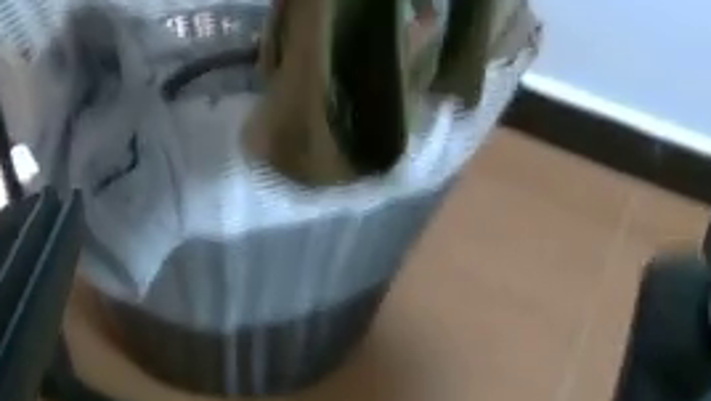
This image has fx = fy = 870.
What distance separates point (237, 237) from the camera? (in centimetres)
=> 75 cm
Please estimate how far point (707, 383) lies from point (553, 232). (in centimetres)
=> 75 cm
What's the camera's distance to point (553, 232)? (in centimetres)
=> 123 cm
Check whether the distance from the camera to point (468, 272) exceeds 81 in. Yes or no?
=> no
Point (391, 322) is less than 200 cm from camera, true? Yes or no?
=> yes
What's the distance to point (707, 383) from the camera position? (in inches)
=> 19 in
